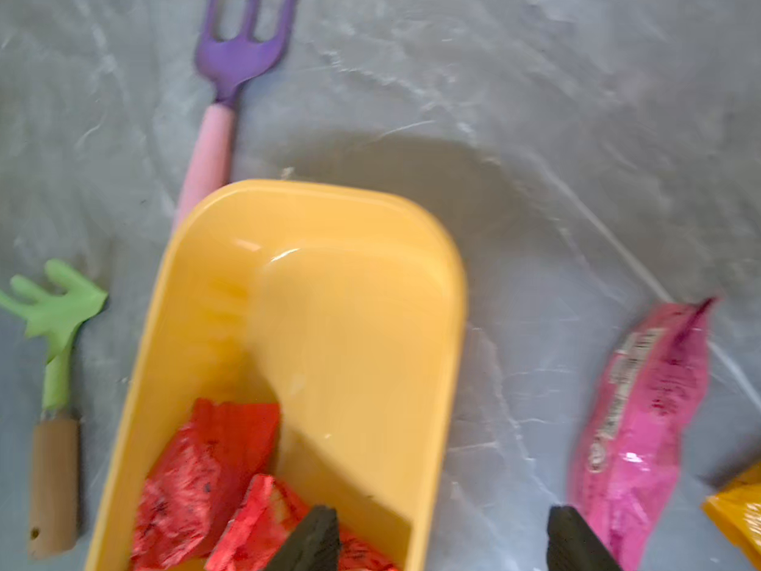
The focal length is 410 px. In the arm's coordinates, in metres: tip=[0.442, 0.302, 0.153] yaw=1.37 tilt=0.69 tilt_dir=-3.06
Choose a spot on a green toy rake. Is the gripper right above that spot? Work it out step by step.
Green toy rake: at (52, 332)
Going straight down, the gripper lands at: (490, 441)
Offset right in the picture ≈ -0.320 m
Offset up in the picture ≈ 0.059 m
Picture right, in the arm's axes = (cos(yaw), sin(yaw)) = (cos(1.37), sin(1.37)) = (0.199, 0.980)
Picture up, in the arm's axes = (-sin(yaw), cos(yaw)) = (-0.980, 0.199)
Move = offset right * picture right + offset up * picture up = -0.320 * (0.199, 0.980) + 0.059 * (-0.980, 0.199) = (-0.121, -0.302) m
Goal = tip + move = (0.442, 0.302) + (-0.121, -0.302) = (0.321, 0.000) m
Length of the move = sqrt((-0.121)^2 + (-0.302)^2) = 0.325 m
Lined up (within 0.02 m)? 0.325 >= 0.02, so no
